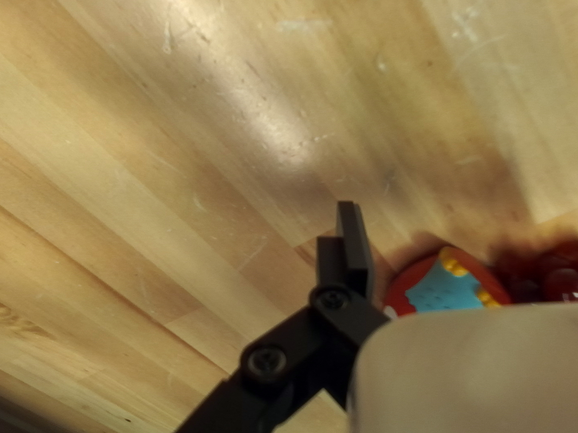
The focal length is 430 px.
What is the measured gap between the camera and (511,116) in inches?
6.51

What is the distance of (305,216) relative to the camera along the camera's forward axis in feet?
0.669

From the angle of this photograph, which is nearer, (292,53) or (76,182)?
(292,53)

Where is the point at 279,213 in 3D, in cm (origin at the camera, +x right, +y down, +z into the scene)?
(-0.4, -0.1, 20.5)

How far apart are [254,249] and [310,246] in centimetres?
2.9

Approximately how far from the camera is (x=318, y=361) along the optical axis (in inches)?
3.85

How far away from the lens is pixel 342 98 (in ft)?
0.550

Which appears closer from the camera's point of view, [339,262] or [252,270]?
[339,262]

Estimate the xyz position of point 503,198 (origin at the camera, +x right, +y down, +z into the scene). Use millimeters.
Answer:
(97, -8, 188)

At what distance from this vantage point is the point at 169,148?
0.618 ft

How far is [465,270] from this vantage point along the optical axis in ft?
0.602

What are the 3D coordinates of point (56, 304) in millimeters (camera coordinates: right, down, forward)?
(-139, 53, 261)

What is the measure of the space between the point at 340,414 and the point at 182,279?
167 millimetres

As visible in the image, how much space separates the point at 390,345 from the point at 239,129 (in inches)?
5.04

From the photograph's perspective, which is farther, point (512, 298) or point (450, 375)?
point (512, 298)

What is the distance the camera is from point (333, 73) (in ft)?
0.532

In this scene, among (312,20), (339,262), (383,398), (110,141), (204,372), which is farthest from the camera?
(204,372)

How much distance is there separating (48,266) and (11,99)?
0.098 m

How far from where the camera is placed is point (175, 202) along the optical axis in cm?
20.6

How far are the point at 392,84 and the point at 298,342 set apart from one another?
10.9 cm

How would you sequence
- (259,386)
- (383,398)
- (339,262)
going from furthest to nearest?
1. (339,262)
2. (259,386)
3. (383,398)

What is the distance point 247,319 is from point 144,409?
0.145 metres

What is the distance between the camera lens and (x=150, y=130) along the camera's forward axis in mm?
183
